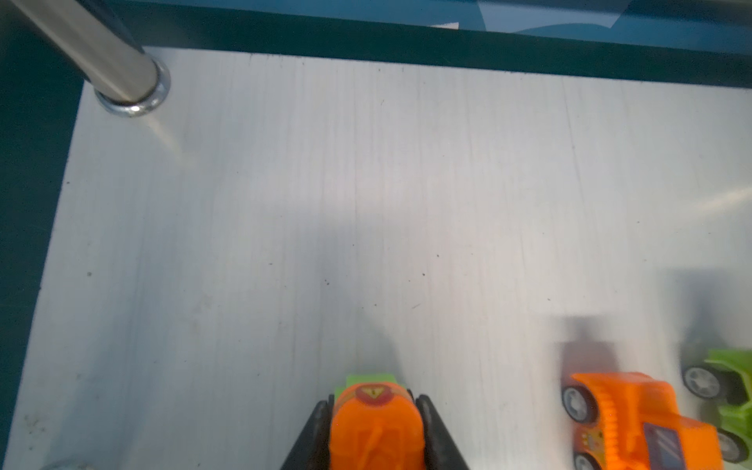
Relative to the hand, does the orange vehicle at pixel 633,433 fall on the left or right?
Right, that's it.
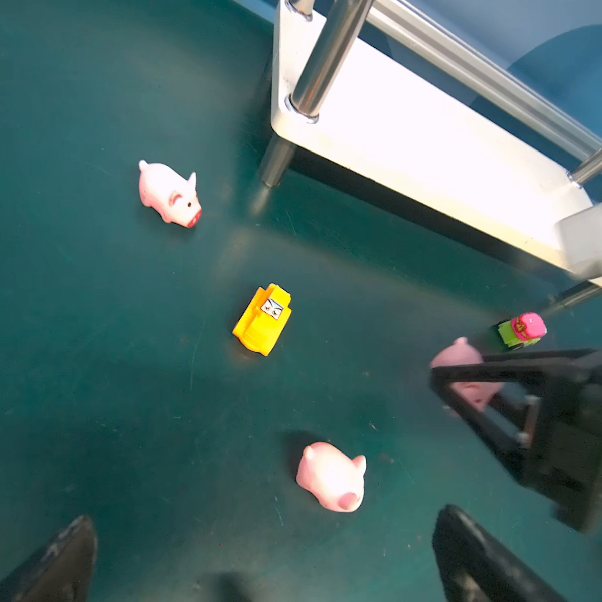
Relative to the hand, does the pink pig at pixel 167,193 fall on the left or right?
Left, that's it.
